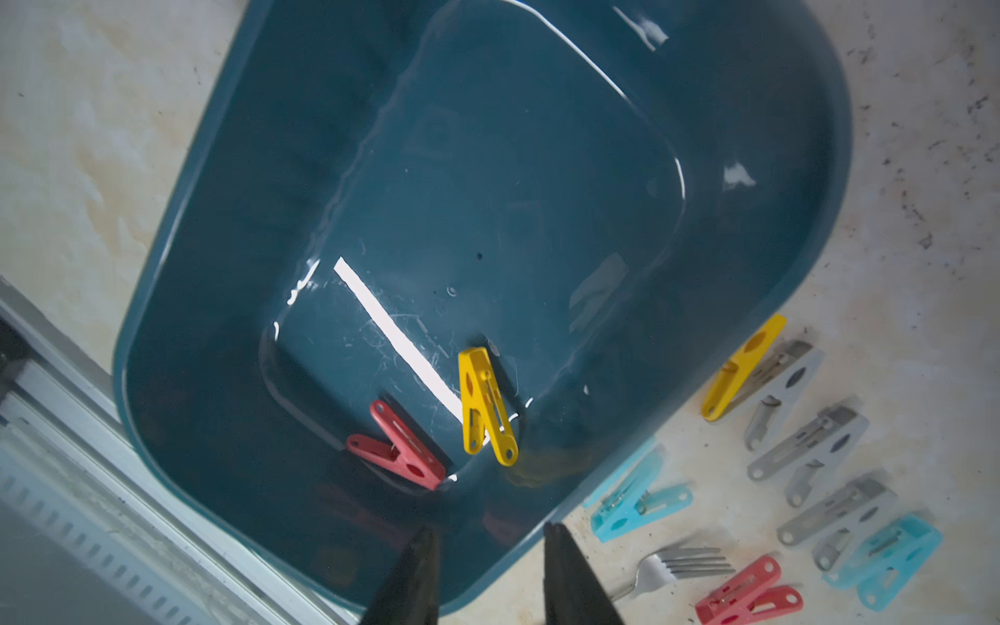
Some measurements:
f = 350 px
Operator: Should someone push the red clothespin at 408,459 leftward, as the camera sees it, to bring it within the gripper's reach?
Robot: No.
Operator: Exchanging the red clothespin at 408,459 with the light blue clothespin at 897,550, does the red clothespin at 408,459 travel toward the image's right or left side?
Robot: Right.
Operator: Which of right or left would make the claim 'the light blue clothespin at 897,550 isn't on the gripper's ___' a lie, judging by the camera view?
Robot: Right.
